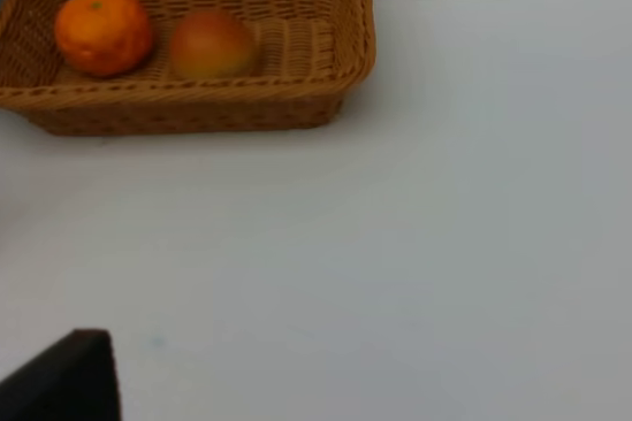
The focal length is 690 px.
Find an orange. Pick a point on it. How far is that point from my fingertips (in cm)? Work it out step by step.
Where the fingertips would meet: at (385, 358), depth ≈ 12.0 cm
Orange: at (103, 31), depth ≈ 52.0 cm
Ahead = object depth − fingertip depth = 52.0 − 12.0 = 40.0 cm
Right of the fingertips ≈ -19.4 cm
Down from the fingertips ≈ -14.1 cm
Straight-line distance = √(ahead² + right² + down²) = √(40.0² + (-19.4)² + (-14.1)²) = 46.6 cm
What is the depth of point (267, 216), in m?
0.468
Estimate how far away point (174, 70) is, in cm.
52.9
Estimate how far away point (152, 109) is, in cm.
48.7
